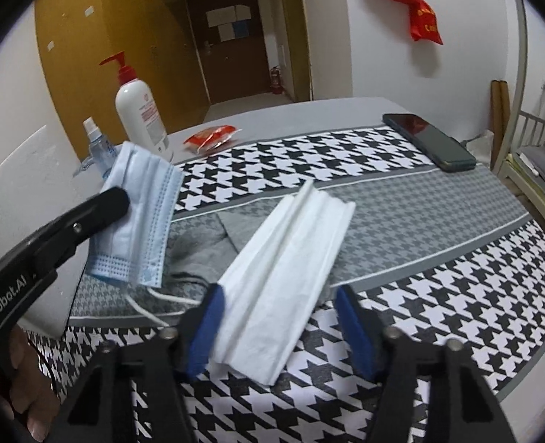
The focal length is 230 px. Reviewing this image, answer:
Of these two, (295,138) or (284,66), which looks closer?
(295,138)

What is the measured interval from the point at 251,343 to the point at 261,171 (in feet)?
0.633

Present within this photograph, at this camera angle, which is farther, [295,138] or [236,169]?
[295,138]

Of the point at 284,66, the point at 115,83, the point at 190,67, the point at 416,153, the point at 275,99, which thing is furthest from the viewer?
the point at 275,99

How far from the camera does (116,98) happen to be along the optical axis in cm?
22.3

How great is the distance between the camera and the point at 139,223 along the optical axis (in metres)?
0.121

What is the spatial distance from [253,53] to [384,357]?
3.848 m

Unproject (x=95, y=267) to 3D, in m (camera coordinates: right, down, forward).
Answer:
(-0.099, 0.025, 0.097)

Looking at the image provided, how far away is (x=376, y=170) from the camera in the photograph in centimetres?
23.0

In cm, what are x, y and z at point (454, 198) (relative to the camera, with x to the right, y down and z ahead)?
(19.1, -2.6, 18.3)

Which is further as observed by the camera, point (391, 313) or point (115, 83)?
point (115, 83)

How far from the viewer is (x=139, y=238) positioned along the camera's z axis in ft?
0.395

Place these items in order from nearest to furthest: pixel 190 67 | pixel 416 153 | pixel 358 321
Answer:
pixel 358 321 → pixel 416 153 → pixel 190 67

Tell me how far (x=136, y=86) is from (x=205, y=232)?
232mm

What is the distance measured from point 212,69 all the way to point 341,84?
2703 mm

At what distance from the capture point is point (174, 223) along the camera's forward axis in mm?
221

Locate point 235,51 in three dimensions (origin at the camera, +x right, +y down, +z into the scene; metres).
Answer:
(-0.596, -2.626, 2.759)

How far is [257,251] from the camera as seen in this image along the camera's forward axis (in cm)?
13.3

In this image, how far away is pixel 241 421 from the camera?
0.301ft

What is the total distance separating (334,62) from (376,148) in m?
1.285

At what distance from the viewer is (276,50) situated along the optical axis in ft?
9.263

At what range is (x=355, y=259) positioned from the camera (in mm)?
159

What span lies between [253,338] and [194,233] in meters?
0.125
